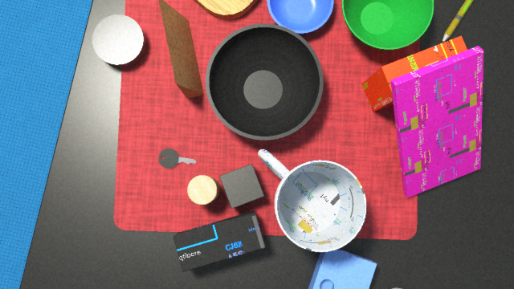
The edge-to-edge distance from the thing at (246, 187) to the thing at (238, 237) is 1 cm.
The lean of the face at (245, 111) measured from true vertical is 49 deg.
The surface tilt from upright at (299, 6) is 90 deg.
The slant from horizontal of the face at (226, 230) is 0 deg.
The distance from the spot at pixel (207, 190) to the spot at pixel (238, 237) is 6 cm.
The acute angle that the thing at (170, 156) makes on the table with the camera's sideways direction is 11 deg.
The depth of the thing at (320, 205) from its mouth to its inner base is 10 cm.
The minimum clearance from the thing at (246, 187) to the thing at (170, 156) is 3 cm.
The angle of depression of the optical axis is 86 deg.
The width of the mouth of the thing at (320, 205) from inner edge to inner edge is 9 cm.
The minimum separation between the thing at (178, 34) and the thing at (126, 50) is 3 cm.
